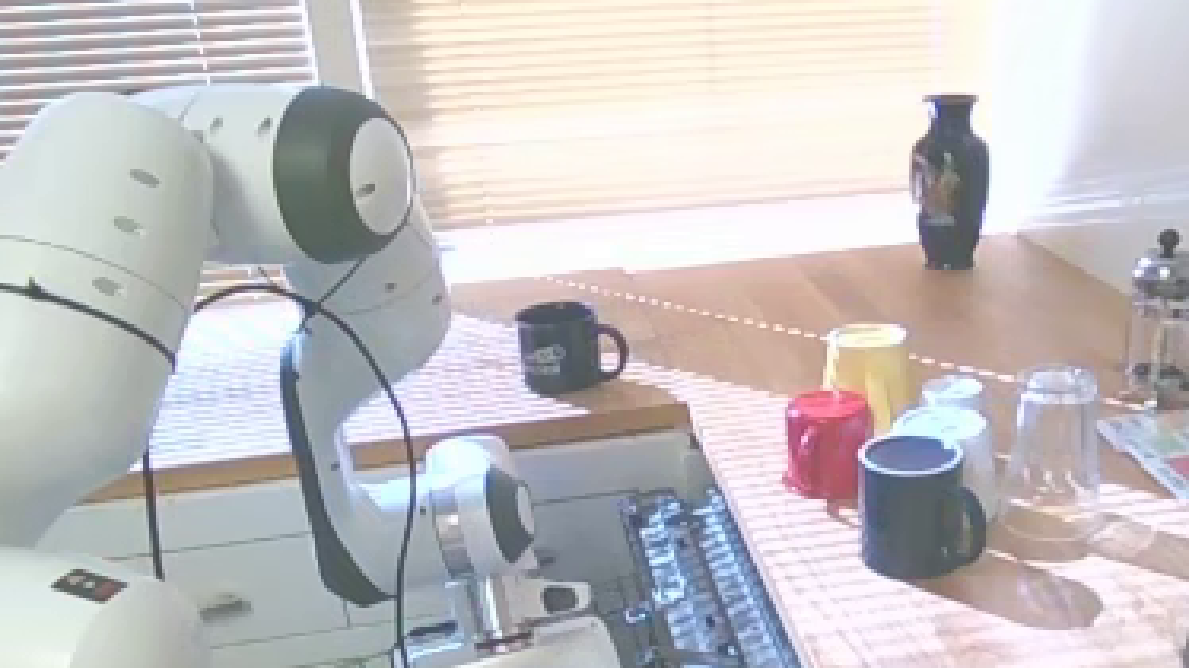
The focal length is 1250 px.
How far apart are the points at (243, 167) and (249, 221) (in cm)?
3.1
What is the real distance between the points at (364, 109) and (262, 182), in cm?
7.1
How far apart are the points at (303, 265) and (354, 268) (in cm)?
3.4
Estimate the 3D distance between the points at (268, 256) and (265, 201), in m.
0.048
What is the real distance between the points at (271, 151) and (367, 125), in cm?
5.5
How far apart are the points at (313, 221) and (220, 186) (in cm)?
5.6
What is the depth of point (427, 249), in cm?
88.4
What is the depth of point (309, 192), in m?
0.700
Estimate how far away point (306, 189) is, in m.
0.700
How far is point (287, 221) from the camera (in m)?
0.711
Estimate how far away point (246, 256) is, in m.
0.750
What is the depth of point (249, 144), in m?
0.703
